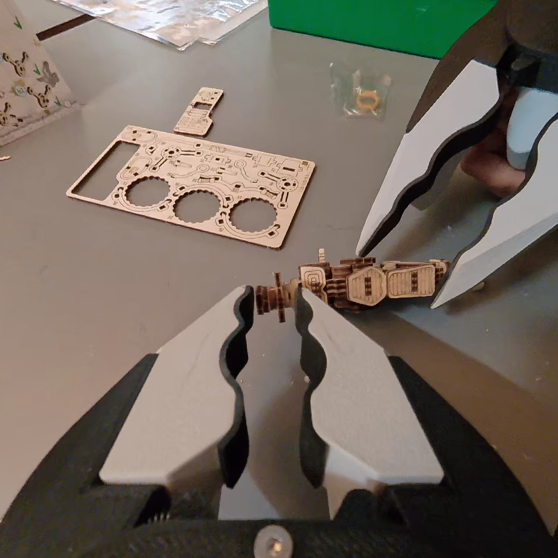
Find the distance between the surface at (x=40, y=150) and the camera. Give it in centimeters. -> 28.8
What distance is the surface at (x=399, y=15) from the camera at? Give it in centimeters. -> 34.8
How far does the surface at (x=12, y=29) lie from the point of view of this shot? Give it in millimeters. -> 282
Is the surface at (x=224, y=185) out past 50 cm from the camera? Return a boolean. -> false
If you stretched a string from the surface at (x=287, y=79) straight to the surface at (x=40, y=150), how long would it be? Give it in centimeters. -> 22.8
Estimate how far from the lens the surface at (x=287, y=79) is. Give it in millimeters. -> 347
